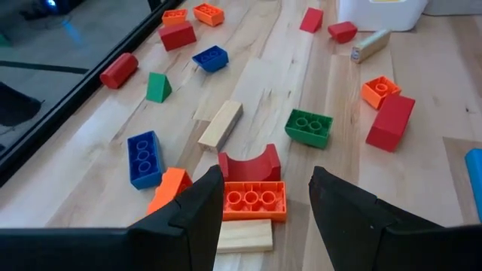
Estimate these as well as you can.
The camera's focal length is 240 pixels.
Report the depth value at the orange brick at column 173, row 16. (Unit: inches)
~19 inches.

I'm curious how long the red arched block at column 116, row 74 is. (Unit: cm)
~7 centimeters.

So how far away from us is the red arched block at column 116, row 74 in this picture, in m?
~0.38 meters.

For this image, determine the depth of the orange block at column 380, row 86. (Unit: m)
~0.30 meters.

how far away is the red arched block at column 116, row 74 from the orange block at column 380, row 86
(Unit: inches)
~15 inches.

